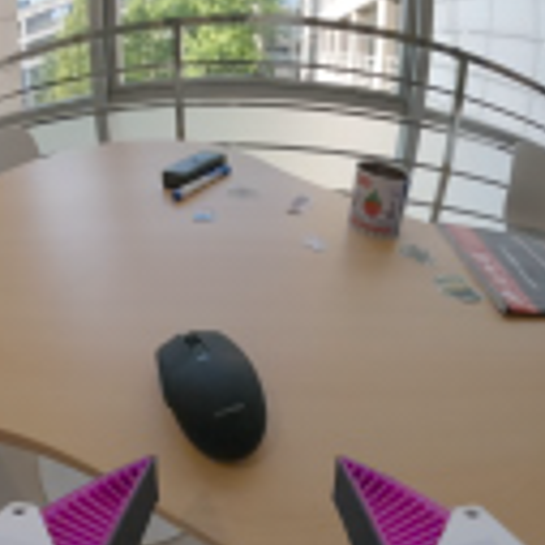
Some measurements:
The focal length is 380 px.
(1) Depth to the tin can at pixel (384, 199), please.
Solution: Around 17.7 inches.
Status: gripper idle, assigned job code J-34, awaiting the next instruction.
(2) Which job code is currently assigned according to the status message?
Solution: The assigned job code is J-34.
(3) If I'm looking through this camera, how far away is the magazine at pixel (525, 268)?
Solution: Looks like 17.8 inches.
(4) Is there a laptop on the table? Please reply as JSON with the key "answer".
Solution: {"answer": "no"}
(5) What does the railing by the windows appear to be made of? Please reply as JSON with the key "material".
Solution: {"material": "metal"}
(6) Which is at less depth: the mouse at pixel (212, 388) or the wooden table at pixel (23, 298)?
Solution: the mouse
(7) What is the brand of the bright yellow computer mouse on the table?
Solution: The mouse is black, not yellow.
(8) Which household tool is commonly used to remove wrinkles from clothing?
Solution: An iron.
